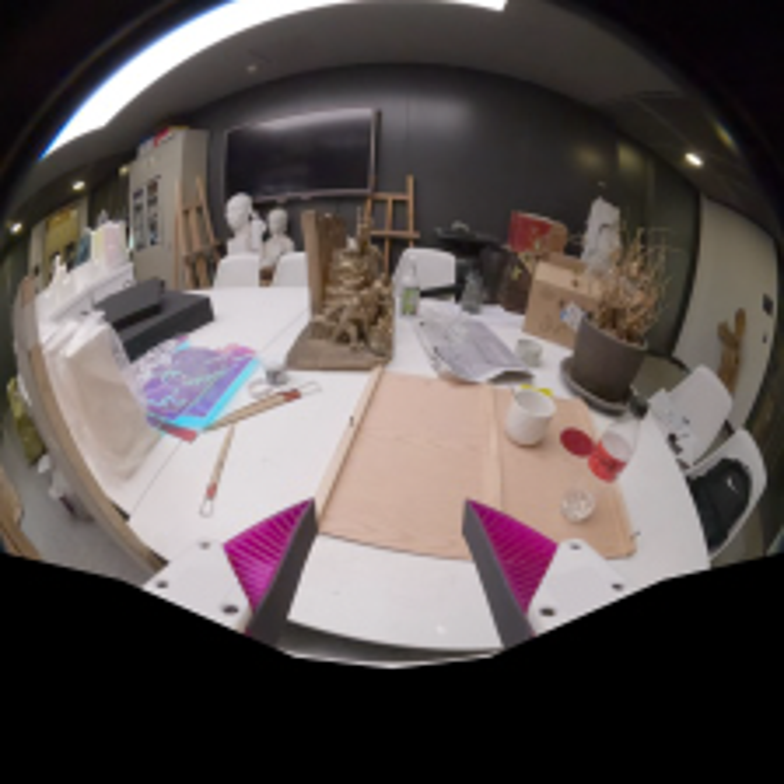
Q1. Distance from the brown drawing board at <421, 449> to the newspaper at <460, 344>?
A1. 44.5 cm

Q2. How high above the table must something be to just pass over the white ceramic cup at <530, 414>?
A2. 8.7 cm

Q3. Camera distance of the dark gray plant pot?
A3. 64.3 cm

